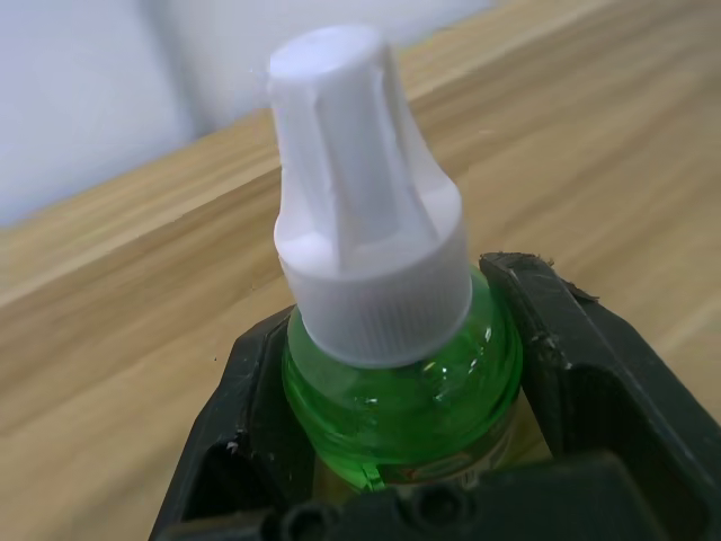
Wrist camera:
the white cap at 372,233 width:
25 mm
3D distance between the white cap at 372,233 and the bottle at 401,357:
19 mm
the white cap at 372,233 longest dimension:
49 mm
